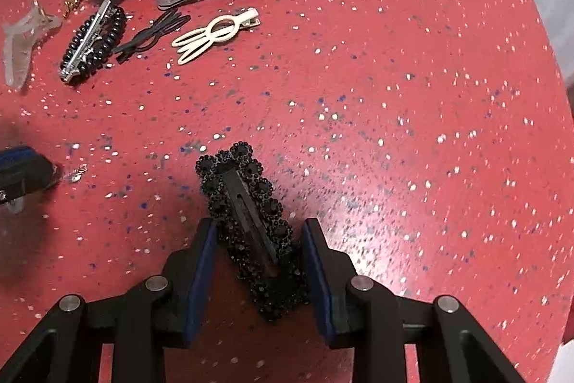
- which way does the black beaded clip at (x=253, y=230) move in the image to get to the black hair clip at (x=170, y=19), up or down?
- Up
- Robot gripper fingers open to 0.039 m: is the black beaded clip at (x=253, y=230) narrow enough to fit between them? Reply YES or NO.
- YES
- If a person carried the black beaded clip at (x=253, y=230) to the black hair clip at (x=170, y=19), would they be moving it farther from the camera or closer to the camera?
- Farther
